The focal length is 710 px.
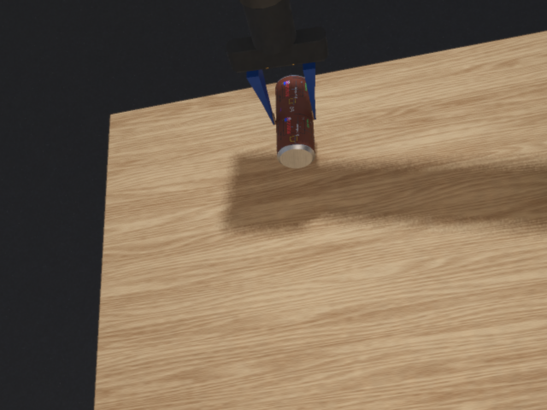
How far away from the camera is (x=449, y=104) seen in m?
1.15

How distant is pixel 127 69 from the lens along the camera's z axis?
8.153 feet

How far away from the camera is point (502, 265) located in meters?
0.98

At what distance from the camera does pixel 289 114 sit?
0.98 m

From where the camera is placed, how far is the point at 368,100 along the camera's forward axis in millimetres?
1185

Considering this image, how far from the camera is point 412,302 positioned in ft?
3.21

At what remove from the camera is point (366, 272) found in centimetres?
101.4

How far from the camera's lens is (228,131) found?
1205 millimetres

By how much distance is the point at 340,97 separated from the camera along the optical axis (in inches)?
47.23
